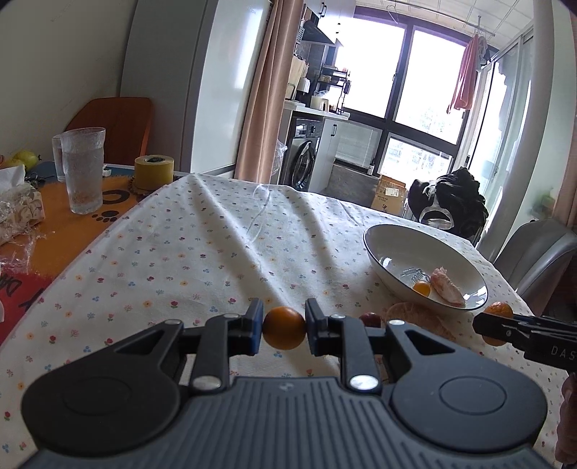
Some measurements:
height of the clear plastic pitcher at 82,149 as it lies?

It stands 0.121 m high.

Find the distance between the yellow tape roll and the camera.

Maybe 0.443 m.

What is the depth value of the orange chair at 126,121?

That's 0.876 m.

